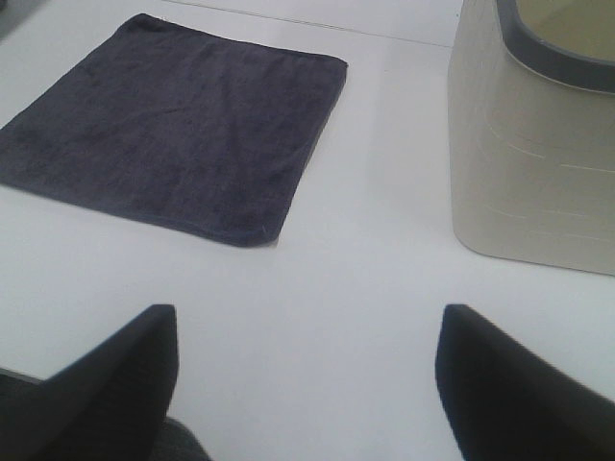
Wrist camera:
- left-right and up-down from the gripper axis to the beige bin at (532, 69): right by 14.4 cm, then up by 4.9 cm
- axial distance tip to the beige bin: 20.8 cm
